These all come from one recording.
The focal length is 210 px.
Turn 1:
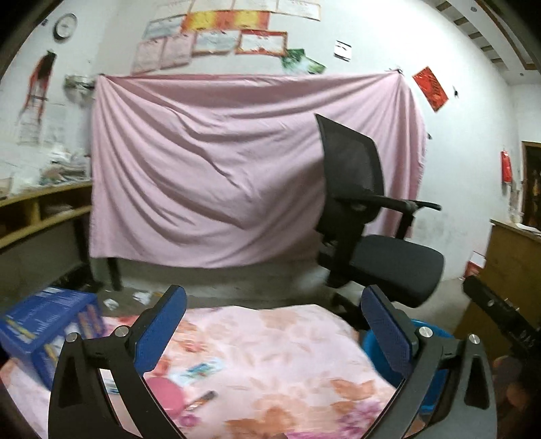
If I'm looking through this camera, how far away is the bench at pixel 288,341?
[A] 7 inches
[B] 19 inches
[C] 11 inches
[C]
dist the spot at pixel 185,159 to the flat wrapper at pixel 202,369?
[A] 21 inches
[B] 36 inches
[B]
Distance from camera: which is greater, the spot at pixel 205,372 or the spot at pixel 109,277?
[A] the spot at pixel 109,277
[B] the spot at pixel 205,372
[A]
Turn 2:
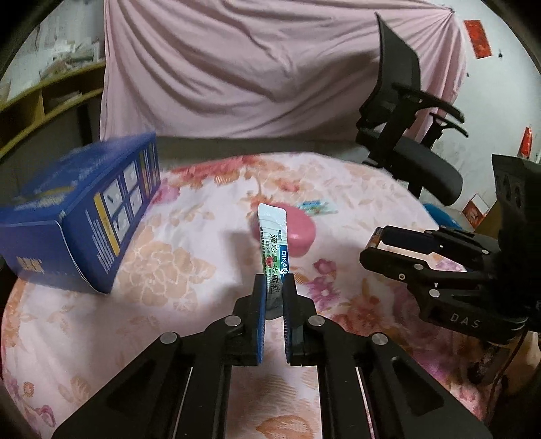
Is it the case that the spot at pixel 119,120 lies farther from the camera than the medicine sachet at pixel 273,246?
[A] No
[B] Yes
[B]
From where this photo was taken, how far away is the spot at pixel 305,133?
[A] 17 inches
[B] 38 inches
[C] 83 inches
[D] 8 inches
[B]
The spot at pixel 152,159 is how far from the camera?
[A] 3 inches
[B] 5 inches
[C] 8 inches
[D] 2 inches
[C]
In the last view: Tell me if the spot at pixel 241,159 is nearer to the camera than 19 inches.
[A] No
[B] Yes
[B]
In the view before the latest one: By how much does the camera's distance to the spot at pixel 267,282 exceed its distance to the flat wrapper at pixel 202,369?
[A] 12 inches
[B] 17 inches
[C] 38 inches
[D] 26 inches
[C]
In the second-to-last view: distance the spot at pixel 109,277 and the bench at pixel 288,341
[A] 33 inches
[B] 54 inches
[B]
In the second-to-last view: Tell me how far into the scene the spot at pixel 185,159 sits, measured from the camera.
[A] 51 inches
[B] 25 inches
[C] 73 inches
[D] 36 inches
[D]
